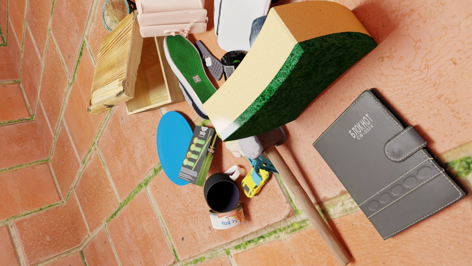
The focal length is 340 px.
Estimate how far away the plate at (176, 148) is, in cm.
101.7
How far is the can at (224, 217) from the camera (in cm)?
86.0
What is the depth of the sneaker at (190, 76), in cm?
84.9
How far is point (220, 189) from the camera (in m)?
0.806
